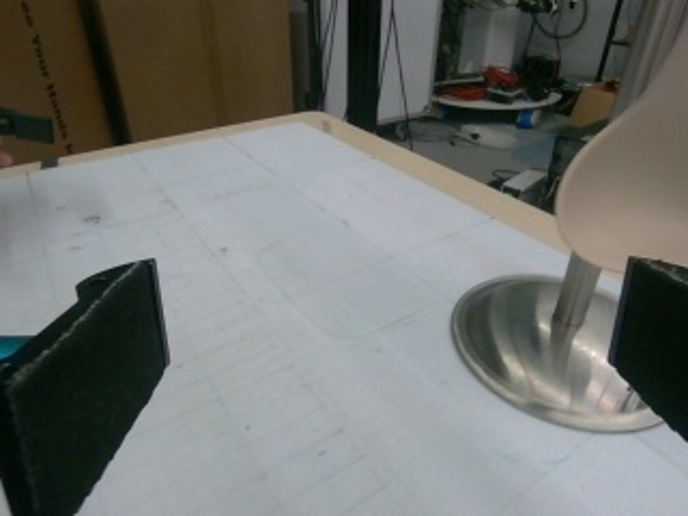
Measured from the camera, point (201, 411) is 27 centimeters away.
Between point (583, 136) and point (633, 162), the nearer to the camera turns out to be point (633, 162).
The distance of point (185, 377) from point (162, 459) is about 6 centimeters.
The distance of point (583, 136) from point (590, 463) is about 160 centimeters.
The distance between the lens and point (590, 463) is 24 centimeters.
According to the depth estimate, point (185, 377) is 29 centimeters from the camera.
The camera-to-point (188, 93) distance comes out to 187 centimeters.
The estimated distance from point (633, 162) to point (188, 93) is 192 centimeters.
